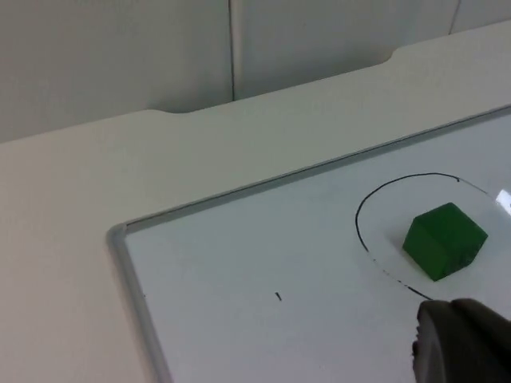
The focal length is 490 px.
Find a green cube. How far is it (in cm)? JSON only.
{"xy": [444, 241], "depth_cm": 46.8}
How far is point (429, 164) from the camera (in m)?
0.614
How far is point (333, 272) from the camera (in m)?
0.498
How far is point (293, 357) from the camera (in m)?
0.434
